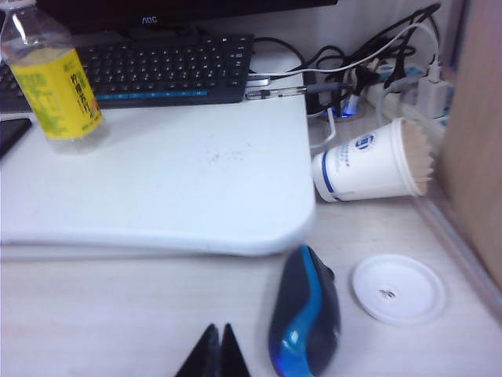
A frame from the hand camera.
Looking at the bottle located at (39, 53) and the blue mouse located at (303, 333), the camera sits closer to the blue mouse.
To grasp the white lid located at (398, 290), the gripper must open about 7.0 cm.
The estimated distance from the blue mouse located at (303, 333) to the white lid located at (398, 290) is 11.3 cm.
